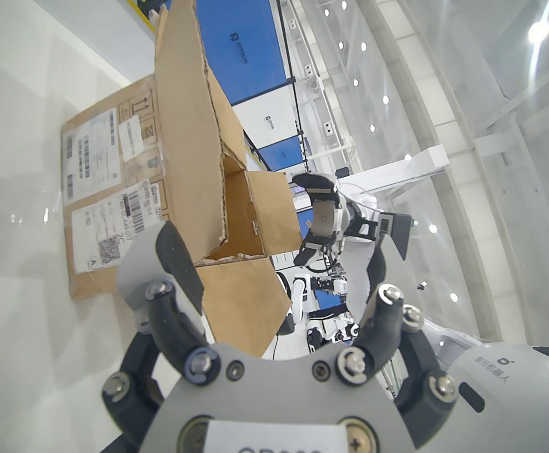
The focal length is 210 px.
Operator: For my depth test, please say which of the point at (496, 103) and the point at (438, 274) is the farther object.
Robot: The point at (438, 274).
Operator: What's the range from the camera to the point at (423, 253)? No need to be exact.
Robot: 5.4 m.
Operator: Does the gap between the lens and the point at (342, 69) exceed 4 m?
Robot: Yes.
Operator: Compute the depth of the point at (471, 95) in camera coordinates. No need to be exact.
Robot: 3.6 m.
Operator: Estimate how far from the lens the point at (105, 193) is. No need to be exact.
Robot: 0.2 m.
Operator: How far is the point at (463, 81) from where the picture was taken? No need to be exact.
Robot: 3.7 m.
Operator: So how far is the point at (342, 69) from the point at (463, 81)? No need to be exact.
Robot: 3.5 m.
